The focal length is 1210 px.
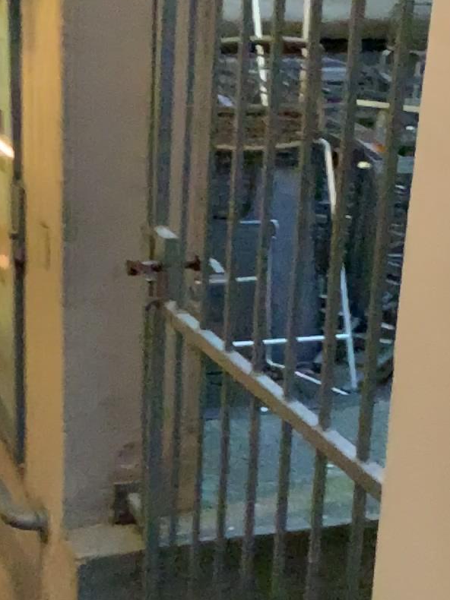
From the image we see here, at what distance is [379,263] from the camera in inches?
66.5

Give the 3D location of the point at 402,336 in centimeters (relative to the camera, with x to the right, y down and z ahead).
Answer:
(18, 4, 124)

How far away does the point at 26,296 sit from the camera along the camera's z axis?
9.34ft

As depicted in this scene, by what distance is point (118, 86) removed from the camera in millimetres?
2463

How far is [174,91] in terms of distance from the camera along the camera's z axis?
2.41 m

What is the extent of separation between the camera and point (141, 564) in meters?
2.76

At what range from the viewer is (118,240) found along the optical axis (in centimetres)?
255

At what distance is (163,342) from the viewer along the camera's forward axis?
2675mm

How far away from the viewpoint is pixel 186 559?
2727 mm

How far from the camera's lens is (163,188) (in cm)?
247

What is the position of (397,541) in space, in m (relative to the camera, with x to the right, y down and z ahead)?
(0.19, 0.27, 1.32)

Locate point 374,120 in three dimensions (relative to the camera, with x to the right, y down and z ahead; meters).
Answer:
(0.20, -0.24, 1.67)
